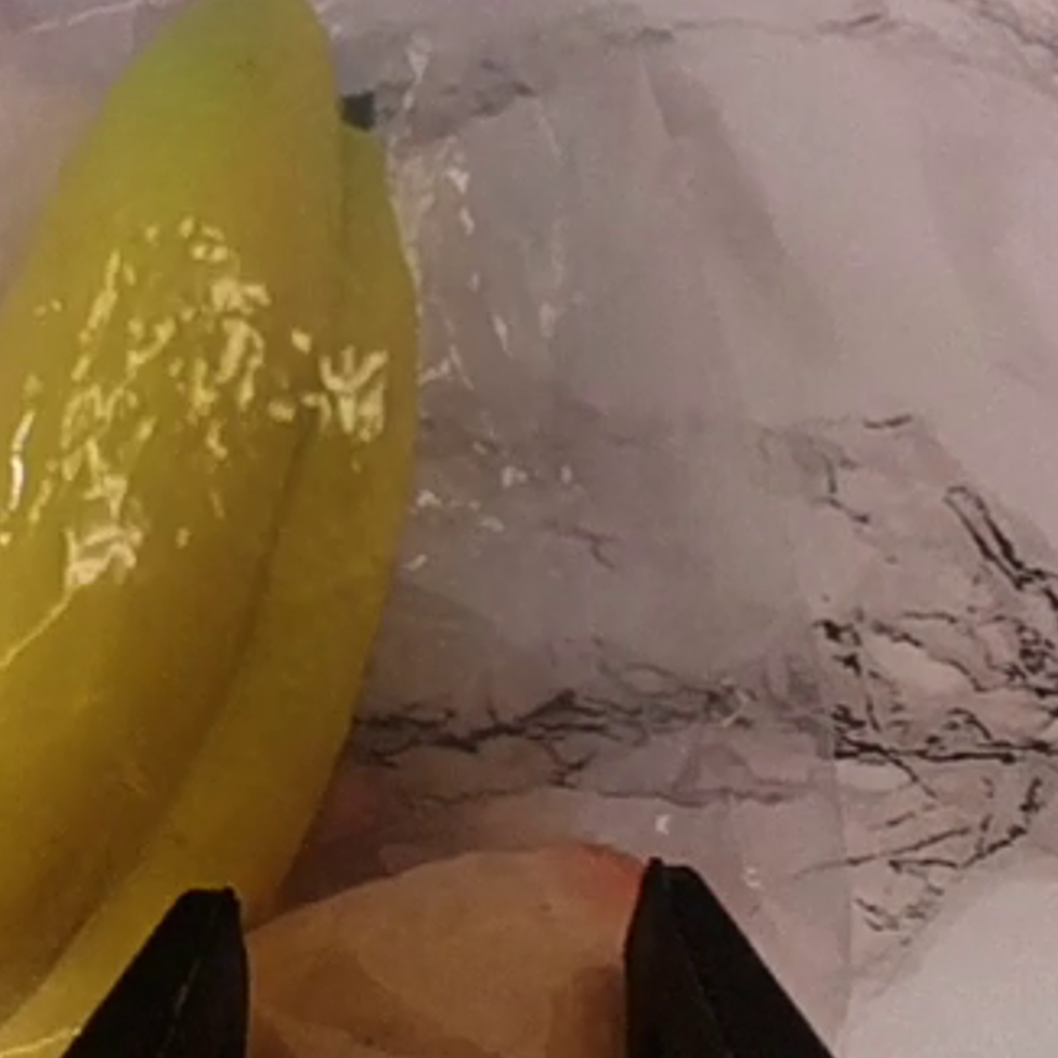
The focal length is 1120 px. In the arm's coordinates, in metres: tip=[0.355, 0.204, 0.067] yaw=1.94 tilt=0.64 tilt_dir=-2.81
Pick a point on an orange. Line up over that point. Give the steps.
Orange: at (452, 1010)
Spot straight below the gripper: (435, 927)
Error right in the picture ≈ 0.001 m
Error up in the picture ≈ -0.006 m
Picture right, in the arm's axes = (cos(yaw), sin(yaw)) = (cos(1.94), sin(1.94)) = (-0.361, 0.933)
Picture up, in the arm's axes = (-sin(yaw), cos(yaw)) = (-0.933, -0.361)
Move = error right * picture right + error up * picture up = 0.001 * (-0.361, 0.933) + (-0.006) * (-0.933, -0.361) = (0.005, 0.003) m
New position = tip + move = (0.355, 0.204) + (0.005, 0.003) = (0.360, 0.207) m
Length of the move = sqrt(0.005^2 + 0.003^2) = 0.006 m
Lined up to begin with (within 0.02 m)? 0.006 < 0.02, so yes
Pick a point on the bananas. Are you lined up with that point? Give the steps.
Bananas: at (79, 637)
Spot straight below the gripper: (435, 927)
Error right in the picture ≈ -0.029 m
Error up in the picture ≈ 0.027 m
Picture right, in the arm's axes = (cos(yaw), sin(yaw)) = (cos(1.94), sin(1.94)) = (-0.361, 0.933)
Picture up, in the arm's axes = (-sin(yaw), cos(yaw)) = (-0.933, -0.361)
Move = error right * picture right + error up * picture up = -0.029 * (-0.361, 0.933) + 0.027 * (-0.933, -0.361) = (-0.015, -0.037) m
New position = tip + move = (0.355, 0.204) + (-0.015, -0.037) = (0.340, 0.167) m
Length of the move = sqrt((-0.015)^2 + (-0.037)^2) = 0.040 m
Lined up (within 0.02 m)? 0.040 >= 0.02, so no
